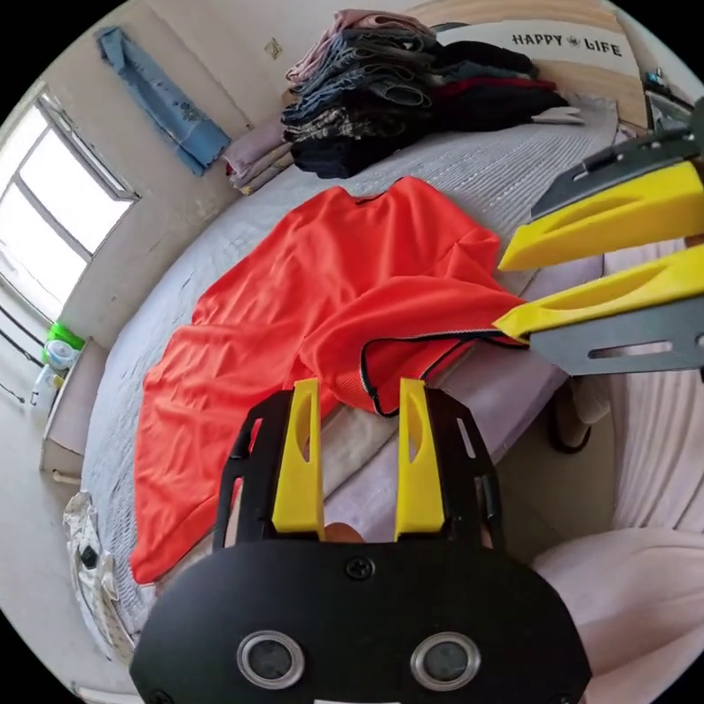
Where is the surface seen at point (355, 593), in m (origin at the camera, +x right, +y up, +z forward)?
(0.000, -0.049, 0.036)

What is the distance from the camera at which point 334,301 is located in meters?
0.281

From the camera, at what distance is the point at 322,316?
286 mm

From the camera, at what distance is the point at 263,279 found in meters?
0.417

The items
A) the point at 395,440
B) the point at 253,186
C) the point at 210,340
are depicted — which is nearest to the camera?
the point at 395,440

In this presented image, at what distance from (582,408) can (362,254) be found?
519 mm

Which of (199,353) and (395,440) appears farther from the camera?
(199,353)

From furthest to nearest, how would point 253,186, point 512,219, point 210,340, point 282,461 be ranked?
point 253,186 > point 210,340 > point 512,219 > point 282,461

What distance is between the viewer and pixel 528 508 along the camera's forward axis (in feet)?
1.491

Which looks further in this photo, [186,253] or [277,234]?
[186,253]

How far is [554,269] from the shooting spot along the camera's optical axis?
196 mm

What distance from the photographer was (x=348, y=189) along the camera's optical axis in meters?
0.551

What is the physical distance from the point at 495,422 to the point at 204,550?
33.0cm

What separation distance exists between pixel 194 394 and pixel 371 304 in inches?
11.64

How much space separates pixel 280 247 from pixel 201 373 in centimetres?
26.2

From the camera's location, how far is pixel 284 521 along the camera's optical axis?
0.190 ft

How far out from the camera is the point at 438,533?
0.179 feet

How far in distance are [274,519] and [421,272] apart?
24.9 centimetres

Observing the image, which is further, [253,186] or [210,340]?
[253,186]

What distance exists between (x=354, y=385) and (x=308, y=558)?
0.502 feet

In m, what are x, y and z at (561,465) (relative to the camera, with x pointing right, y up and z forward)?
(0.542, -0.286, 0.461)

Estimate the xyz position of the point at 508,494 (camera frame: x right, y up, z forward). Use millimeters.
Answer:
(402, -362, 499)

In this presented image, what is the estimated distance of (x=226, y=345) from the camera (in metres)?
0.348
